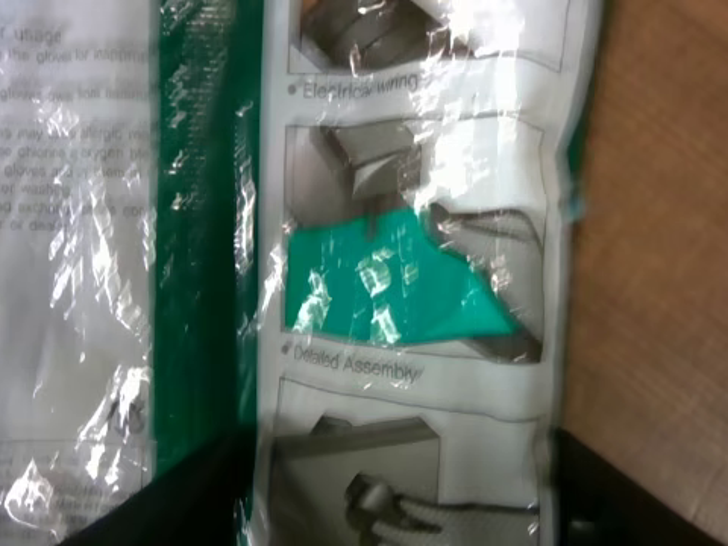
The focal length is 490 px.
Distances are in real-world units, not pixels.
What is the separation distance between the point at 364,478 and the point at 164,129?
0.282 ft

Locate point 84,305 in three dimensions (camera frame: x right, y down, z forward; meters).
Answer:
(-0.063, 0.007, 0.114)

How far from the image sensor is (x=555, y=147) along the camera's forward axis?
0.10m

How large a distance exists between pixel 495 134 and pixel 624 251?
1.34 inches

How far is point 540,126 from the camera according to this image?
0.317 ft

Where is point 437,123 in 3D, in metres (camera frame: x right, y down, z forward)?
(0.015, -0.030, 0.099)

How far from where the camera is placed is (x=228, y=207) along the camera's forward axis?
107 millimetres

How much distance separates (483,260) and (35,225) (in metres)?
0.10

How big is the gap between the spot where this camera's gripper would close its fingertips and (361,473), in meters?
0.01

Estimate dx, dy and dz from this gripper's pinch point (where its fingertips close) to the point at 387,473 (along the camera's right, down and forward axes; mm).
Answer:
(-1, 7, 7)

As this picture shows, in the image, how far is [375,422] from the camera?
0.10 metres

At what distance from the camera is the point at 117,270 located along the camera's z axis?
0.11 meters

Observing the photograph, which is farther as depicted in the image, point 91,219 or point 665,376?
point 91,219

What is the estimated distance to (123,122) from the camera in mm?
111

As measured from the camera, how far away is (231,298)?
0.11 metres

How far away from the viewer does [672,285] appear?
0.09 meters

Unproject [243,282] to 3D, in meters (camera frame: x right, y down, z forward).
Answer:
(-0.025, 0.002, 0.107)

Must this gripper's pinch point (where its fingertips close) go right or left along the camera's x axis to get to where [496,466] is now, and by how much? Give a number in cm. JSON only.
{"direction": "right", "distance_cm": 2.1}

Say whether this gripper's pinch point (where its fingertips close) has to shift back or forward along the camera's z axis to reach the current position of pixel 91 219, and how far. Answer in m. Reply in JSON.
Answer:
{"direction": "forward", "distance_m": 0.019}

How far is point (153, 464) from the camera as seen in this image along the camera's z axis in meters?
0.11

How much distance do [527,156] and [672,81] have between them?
0.03m

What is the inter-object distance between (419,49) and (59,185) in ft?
0.28

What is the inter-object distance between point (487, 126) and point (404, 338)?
0.05 metres
